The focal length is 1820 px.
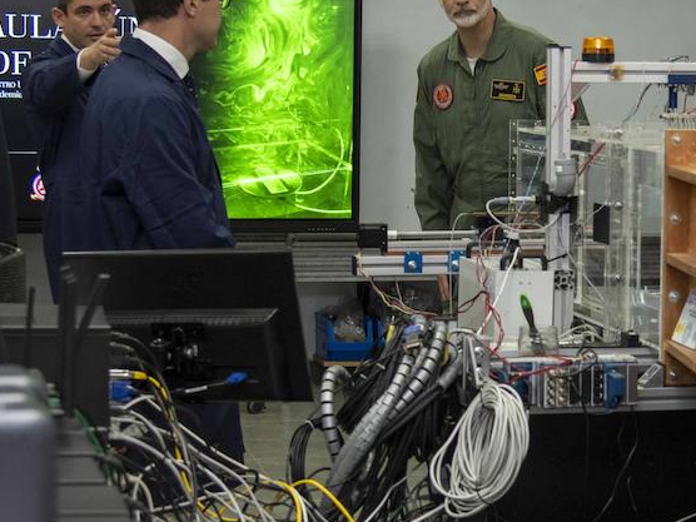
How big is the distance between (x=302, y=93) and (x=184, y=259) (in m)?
5.14

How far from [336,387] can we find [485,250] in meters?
0.73

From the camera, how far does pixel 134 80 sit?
3.70 meters

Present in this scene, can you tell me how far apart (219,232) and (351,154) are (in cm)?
428

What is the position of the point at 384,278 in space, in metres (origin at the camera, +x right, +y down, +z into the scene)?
(0.08, 0.04, 4.11)

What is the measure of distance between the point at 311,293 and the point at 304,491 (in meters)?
5.04

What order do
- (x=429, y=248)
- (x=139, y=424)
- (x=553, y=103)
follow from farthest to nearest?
(x=429, y=248)
(x=553, y=103)
(x=139, y=424)

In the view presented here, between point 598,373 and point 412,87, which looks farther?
point 412,87

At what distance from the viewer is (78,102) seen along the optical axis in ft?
14.4

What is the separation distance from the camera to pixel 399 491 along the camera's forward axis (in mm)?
3021

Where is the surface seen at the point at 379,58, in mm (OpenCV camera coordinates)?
(142, -884, 8026)

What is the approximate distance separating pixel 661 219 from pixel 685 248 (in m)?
0.16

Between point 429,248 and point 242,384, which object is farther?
point 429,248

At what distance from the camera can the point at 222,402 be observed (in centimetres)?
311

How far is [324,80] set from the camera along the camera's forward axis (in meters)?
7.90

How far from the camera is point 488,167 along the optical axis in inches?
237

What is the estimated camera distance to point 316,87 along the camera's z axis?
7889 millimetres

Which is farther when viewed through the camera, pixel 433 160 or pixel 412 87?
pixel 412 87

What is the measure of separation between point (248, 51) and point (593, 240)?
4708mm

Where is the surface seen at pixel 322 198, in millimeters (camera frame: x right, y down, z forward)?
(-109, -270, 7954)

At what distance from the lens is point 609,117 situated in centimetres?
767

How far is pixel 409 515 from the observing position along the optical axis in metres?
3.03

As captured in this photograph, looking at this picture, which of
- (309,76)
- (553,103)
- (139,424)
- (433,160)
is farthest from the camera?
(309,76)
